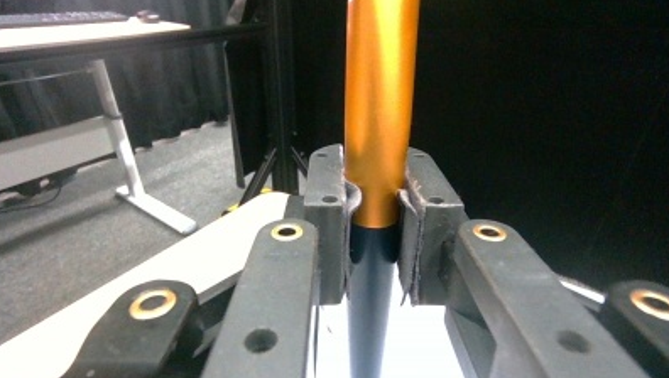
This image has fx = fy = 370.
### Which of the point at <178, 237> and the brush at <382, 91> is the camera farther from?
the point at <178, 237>

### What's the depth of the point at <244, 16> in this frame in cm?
111.5cm

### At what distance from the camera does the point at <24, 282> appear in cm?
121.8cm

